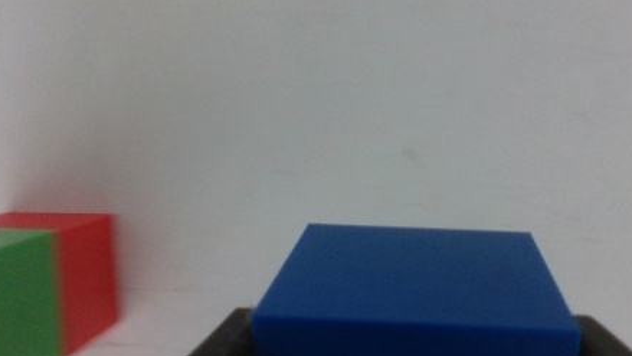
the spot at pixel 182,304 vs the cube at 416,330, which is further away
the spot at pixel 182,304
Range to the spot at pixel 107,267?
11.8 inches
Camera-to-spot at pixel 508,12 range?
10.9 inches
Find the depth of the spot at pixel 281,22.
11.5 inches
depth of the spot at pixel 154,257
11.9 inches
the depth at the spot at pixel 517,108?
11.0 inches
